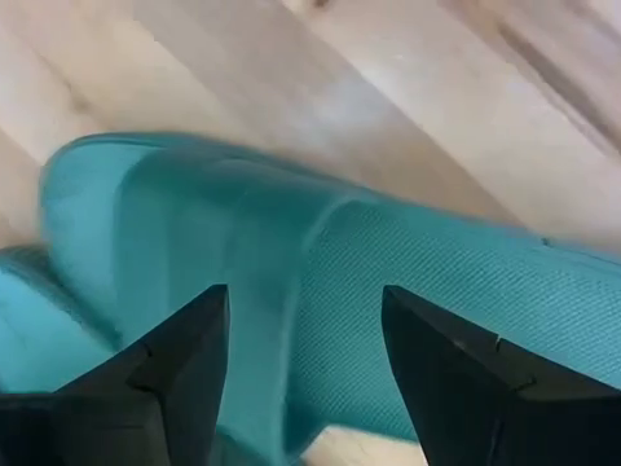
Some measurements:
(1) What's the z-distance of the spot at pixel (373,101) from the camera?
Solution: 15.2 centimeters, roughly.
(2) Who's farther from the camera here, the spot at pixel (271,277) or the spot at pixel (29,219)?
Solution: It would be the spot at pixel (29,219).
(3) Going by depth from the camera, is the spot at pixel (71,100) the nearer one relative to the spot at pixel (481,238)?
Solution: No
